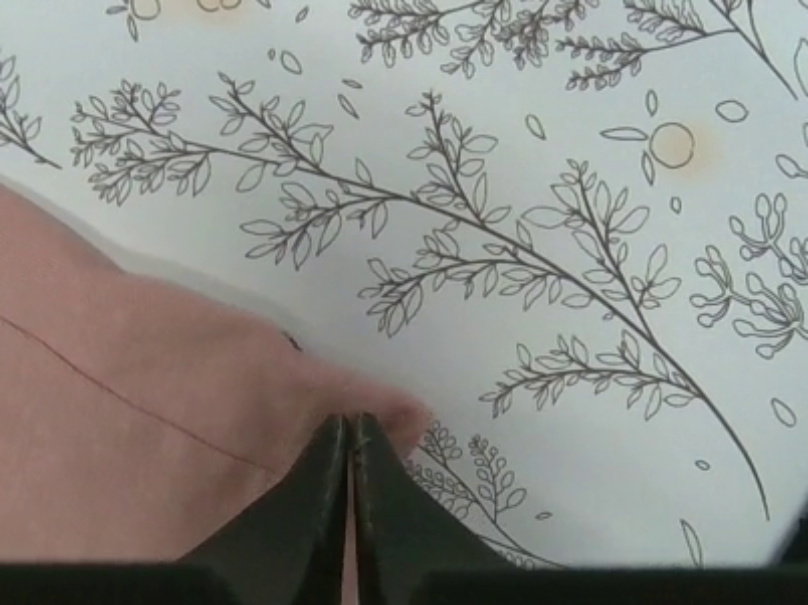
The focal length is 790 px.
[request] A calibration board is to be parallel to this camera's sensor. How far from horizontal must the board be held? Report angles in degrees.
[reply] 4 deg.
